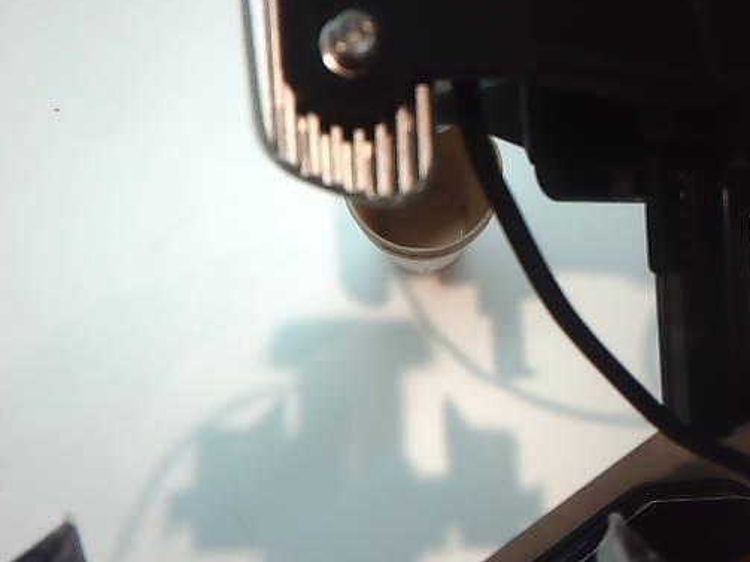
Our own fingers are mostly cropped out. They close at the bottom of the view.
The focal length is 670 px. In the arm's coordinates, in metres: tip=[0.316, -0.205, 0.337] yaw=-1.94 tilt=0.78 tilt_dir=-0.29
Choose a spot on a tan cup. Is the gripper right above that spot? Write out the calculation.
Tan cup: pixel (425, 231)
Where the gripper would land: (425, 488)
Error right in the image ≈ -0.003 m
Error up in the image ≈ 0.148 m
Image right, in the arm's axes = (cos(yaw), sin(yaw)) = (cos(-1.94), sin(-1.94)) = (-0.361, -0.933)
Image up, in the arm's axes = (-sin(yaw), cos(yaw)) = (0.933, -0.361)
Move = error right × image right + error up × image up = -0.003 × (-0.361, -0.933) + 0.148 × (0.933, -0.361) = (0.139, -0.051) m
New position = tip + move = (0.316, -0.205) + (0.139, -0.051) = (0.455, -0.256) m
Distance to move = √(0.139² + (-0.051)²) = 0.148 m
Lined up (within 0.02 m)? 0.148 ≥ 0.02, so no
